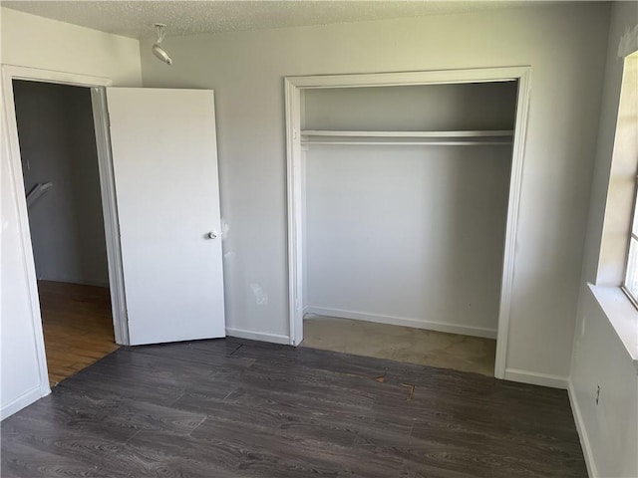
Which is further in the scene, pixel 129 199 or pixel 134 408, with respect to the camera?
pixel 129 199

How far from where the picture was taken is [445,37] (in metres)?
2.93

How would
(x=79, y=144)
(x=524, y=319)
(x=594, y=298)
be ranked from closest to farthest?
(x=594, y=298) < (x=524, y=319) < (x=79, y=144)

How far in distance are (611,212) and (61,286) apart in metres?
5.17

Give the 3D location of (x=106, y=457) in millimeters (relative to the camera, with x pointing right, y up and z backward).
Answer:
(-1092, -1123, -2459)

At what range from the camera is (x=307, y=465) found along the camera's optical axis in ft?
7.90

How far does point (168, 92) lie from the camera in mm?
3414

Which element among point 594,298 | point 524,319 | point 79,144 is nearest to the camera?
point 594,298

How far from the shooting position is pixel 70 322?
4.22 m

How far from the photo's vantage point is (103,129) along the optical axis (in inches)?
135

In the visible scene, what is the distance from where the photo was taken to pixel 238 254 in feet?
12.4

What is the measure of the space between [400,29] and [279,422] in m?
2.50

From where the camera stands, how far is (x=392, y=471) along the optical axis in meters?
2.36

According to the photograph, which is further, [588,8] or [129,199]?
[129,199]

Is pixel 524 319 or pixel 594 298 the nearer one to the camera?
pixel 594 298

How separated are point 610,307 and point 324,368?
72.7 inches

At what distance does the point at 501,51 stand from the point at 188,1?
182 centimetres

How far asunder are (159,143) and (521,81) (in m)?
2.44

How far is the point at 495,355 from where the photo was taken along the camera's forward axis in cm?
342

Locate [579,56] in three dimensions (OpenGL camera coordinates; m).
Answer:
(1.47, 1.03, -2.70)

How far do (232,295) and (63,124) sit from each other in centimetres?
281

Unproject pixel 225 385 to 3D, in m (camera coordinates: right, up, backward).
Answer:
(-0.62, -0.97, -3.17)

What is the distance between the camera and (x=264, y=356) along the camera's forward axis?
3602 mm
